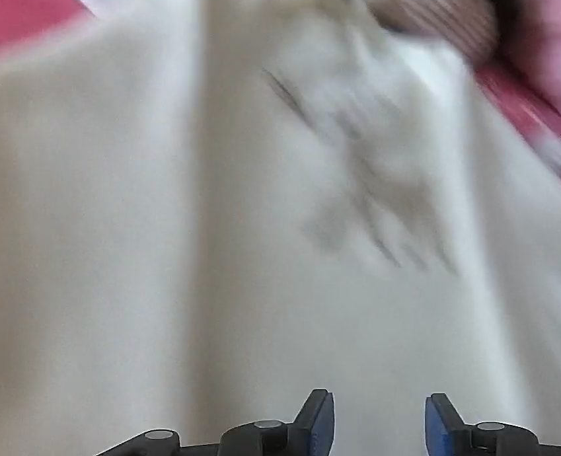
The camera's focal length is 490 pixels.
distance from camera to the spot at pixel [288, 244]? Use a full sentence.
The spot at pixel [288, 244] lies at roughly 0.255m from the camera.
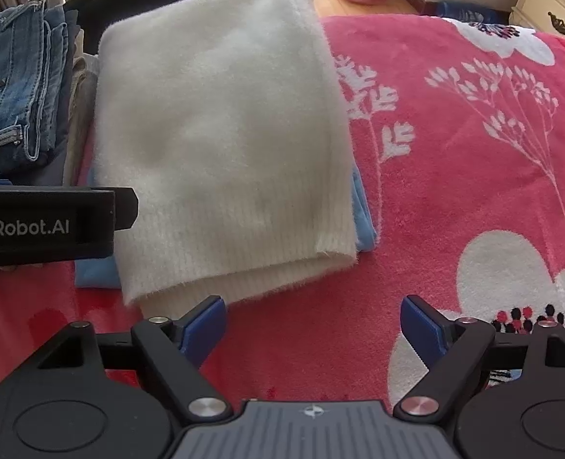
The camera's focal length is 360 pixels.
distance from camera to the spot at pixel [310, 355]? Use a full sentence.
The spot at pixel [310, 355] lies at roughly 0.243m from the camera.
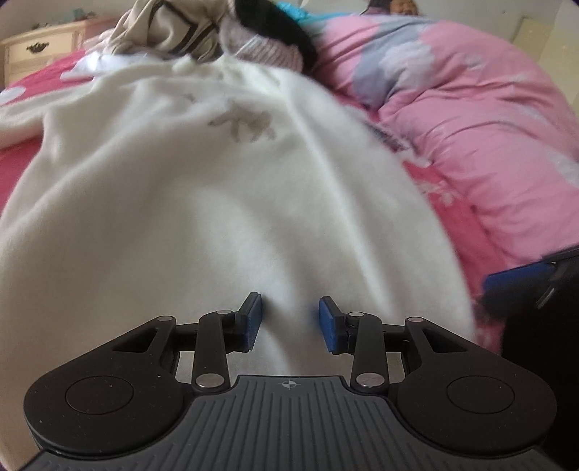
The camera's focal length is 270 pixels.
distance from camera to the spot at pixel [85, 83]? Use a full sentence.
The spot at pixel [85, 83] lies at roughly 0.301m from the camera.
